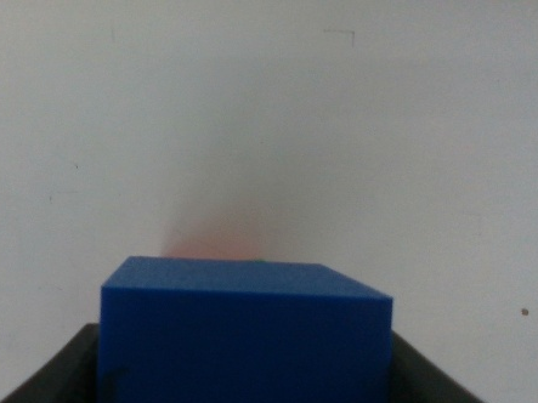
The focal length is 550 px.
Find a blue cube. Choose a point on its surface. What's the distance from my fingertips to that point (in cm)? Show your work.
Where the fingertips would meet: at (226, 369), depth ≈ 11.9 cm
Blue cube: at (244, 352), depth ≈ 9.6 cm
Forward = object depth - fingertip depth = 9.6 - 11.9 = -2.3 cm
Right of the fingertips ≈ 0.2 cm
Down from the fingertips ≈ -0.9 cm
Distance = √(forward² + right² + down²) = √((-2.3)² + 0.2² + (-0.9)²) = 2.5 cm
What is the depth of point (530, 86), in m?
0.260
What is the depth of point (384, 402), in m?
0.093
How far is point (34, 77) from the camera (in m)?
0.259
